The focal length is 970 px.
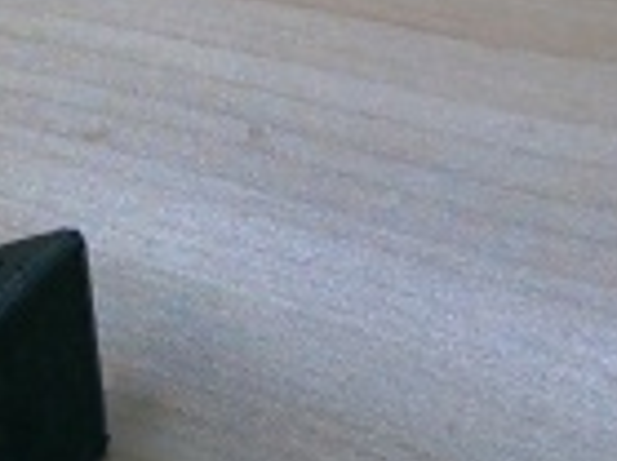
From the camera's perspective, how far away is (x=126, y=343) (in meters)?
0.11

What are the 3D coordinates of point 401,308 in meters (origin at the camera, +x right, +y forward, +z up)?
(0.011, 0.106, -0.009)

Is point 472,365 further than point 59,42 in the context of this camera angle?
No

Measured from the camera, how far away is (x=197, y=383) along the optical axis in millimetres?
105

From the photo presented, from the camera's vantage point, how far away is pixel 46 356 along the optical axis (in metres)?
0.08

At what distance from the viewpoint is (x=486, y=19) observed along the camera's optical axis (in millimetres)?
125

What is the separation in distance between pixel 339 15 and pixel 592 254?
46mm

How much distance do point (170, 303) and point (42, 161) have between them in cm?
2.6

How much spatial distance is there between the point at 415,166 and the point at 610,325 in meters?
0.03

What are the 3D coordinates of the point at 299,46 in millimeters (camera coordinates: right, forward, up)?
(-1, 125, 24)

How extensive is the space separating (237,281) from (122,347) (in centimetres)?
1.4

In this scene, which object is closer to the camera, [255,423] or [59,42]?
[255,423]

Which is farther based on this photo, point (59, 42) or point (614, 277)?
point (59, 42)

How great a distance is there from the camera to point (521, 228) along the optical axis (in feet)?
0.36

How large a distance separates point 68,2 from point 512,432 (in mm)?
81

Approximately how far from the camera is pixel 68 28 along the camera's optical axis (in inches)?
5.11

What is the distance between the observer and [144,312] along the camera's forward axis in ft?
0.36

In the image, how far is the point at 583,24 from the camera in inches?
4.86

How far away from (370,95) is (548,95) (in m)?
0.02

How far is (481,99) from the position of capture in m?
0.12

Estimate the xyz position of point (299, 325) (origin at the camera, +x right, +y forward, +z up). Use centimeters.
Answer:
(-0.1, 10.7, -1.1)
